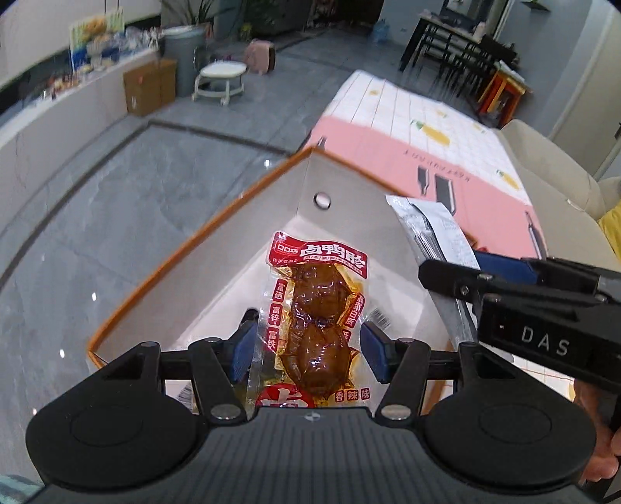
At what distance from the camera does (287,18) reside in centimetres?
234.4

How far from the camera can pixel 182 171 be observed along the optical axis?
3.218ft

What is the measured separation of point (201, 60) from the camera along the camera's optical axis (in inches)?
49.20

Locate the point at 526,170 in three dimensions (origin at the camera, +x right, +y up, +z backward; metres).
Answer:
(0.726, 0.303, -0.750)

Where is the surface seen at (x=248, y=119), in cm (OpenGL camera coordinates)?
(-31.3, 68.4, -127.0)

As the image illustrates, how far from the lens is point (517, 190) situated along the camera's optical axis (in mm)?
618

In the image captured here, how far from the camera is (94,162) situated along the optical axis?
93.1cm

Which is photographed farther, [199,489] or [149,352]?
[149,352]

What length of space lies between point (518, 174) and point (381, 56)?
121.73 inches

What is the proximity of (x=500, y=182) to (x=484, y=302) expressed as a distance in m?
0.70

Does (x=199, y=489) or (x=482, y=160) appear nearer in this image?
(x=199, y=489)

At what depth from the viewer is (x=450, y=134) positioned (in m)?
0.70

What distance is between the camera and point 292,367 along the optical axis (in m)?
0.13

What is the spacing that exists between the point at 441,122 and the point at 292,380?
0.88 meters

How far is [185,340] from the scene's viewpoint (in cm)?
26.2

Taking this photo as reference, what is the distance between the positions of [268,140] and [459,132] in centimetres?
79.4

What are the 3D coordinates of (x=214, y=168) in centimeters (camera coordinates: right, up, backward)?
(-37.3, 34.5, -101.5)

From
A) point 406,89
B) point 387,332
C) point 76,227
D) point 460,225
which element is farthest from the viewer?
point 406,89

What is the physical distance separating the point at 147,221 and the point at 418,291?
828 millimetres

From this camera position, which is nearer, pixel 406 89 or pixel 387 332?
pixel 387 332

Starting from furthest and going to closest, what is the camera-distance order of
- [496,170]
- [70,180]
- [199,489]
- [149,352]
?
[70,180] > [496,170] > [149,352] > [199,489]

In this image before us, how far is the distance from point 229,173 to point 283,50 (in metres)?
2.04

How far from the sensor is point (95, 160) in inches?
36.95
